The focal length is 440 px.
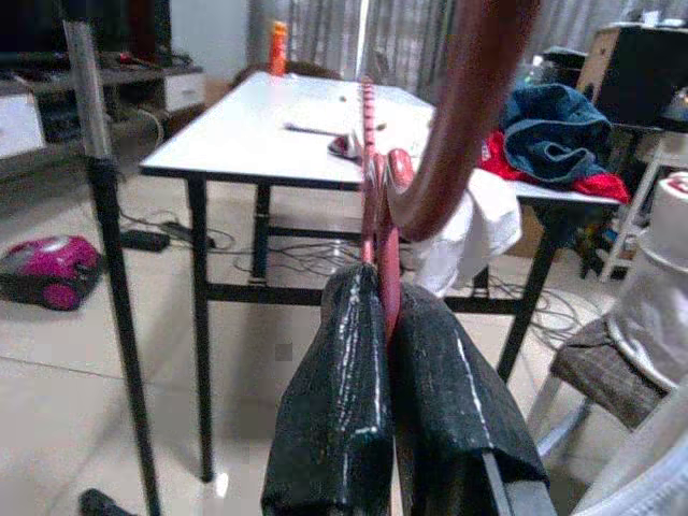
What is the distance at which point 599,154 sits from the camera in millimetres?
738

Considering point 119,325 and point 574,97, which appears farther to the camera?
point 574,97

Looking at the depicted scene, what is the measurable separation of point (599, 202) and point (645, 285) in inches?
7.92

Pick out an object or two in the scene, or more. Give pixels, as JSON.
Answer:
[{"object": "red hanger", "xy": [371, 171]}]

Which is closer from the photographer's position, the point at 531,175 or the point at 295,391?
the point at 295,391

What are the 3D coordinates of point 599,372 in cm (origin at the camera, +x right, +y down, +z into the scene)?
(44.3, 20.7, 76.6)

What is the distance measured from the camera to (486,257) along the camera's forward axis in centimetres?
65.4

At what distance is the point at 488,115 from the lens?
0.209 ft

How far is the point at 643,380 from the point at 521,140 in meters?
0.452

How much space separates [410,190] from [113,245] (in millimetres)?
543

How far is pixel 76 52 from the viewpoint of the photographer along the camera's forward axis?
0.430 m

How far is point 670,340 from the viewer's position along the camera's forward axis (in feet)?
2.291

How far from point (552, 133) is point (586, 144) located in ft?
0.231

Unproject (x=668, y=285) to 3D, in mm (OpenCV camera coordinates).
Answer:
(527, 50, 716)

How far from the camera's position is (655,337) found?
72.2 centimetres

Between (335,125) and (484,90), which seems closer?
(484,90)

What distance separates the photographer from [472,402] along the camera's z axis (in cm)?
6.0

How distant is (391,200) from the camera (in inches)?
2.64
